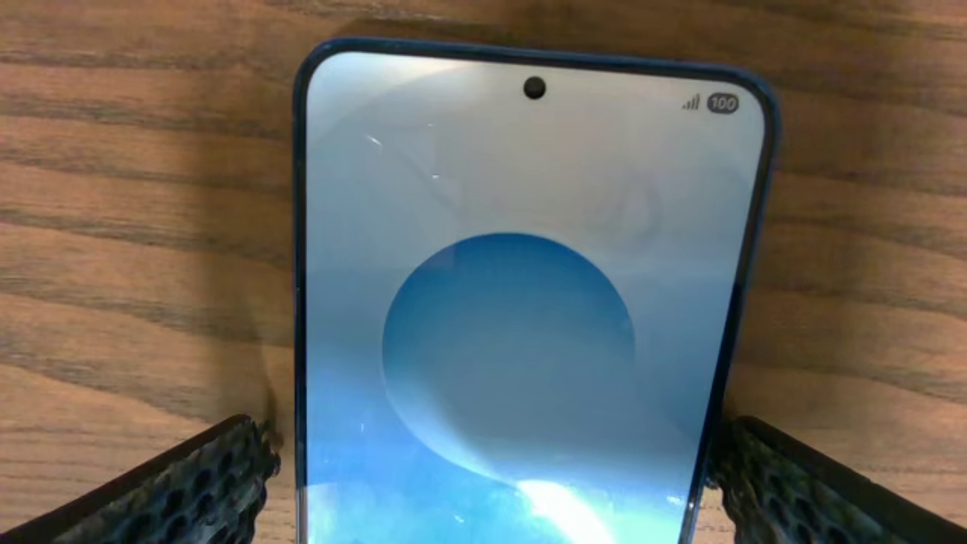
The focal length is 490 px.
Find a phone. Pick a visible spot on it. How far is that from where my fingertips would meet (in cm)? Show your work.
Where the fingertips would meet: pixel (482, 446), depth ≈ 9.5 cm
Phone: pixel (532, 183), depth ≈ 7.6 cm
Ahead = object depth − fingertip depth = 7.6 − 9.5 = -1.9 cm
Right of the fingertips ≈ 0.8 cm
Down from the fingertips ≈ -4.7 cm
Total distance = √(ahead² + right² + down²) = √((-1.9)² + 0.8² + (-4.7)²) = 5.1 cm
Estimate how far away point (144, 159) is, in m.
0.09
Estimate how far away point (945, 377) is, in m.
0.09
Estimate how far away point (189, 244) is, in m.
0.09
